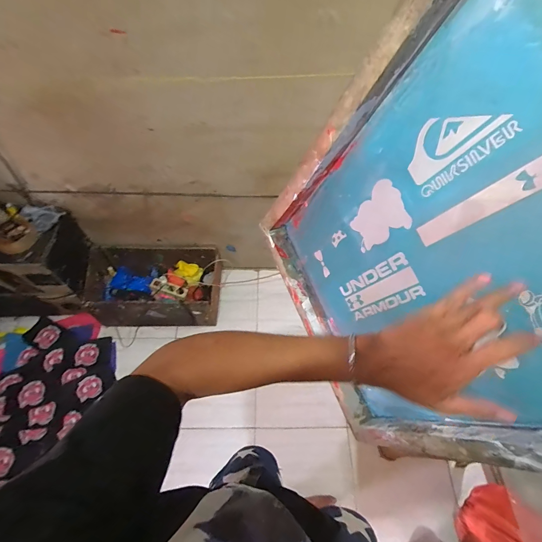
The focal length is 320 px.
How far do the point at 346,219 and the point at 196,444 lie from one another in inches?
45.58

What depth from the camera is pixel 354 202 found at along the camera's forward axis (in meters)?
0.480

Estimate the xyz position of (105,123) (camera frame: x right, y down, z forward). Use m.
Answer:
(-0.542, -0.484, 1.047)

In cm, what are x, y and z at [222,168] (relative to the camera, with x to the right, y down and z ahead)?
(-18.0, -38.0, 118.2)

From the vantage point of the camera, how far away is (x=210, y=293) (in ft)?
4.807

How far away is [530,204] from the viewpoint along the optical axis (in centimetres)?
29.2

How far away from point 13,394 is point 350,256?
4.963ft

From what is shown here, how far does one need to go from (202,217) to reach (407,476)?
4.231 feet

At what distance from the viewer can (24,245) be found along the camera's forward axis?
1.170 meters

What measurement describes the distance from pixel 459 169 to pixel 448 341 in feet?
0.583

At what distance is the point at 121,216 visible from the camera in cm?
132.2

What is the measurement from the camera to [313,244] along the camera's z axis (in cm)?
59.4

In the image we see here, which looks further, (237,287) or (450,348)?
(237,287)

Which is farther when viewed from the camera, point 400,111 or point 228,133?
point 228,133

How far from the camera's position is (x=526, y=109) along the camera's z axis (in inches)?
10.72

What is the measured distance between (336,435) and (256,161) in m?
1.105

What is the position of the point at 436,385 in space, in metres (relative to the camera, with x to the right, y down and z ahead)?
(0.157, 0.108, 0.303)

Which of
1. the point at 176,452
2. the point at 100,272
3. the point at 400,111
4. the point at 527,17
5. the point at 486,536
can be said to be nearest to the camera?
the point at 527,17

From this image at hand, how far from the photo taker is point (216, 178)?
47.79 inches

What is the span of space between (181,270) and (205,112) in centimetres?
75.6

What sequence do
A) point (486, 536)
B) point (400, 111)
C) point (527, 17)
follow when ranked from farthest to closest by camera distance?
point (486, 536) > point (400, 111) > point (527, 17)

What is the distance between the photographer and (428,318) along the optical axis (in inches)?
12.40
